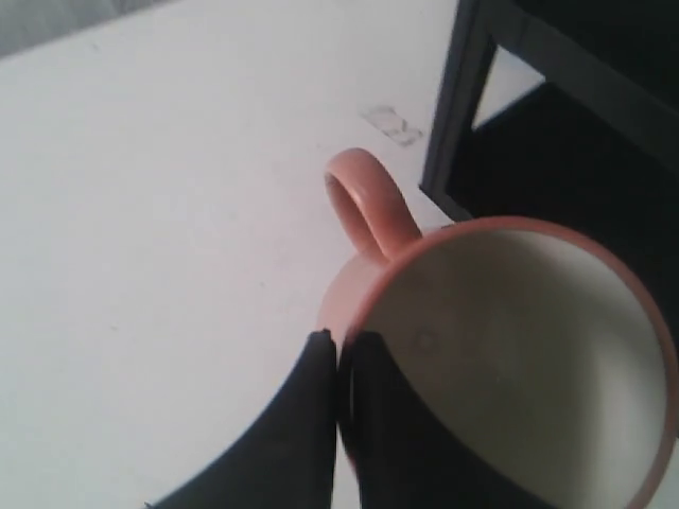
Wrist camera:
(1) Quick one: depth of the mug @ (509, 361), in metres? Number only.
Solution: 0.153
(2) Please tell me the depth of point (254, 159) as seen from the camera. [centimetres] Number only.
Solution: 41.7
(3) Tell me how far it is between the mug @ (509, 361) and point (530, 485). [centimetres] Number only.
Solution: 3.2
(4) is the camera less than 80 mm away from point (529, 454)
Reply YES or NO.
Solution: NO.
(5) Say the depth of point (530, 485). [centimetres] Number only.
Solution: 13.7
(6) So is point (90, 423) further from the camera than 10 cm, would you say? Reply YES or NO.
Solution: YES.
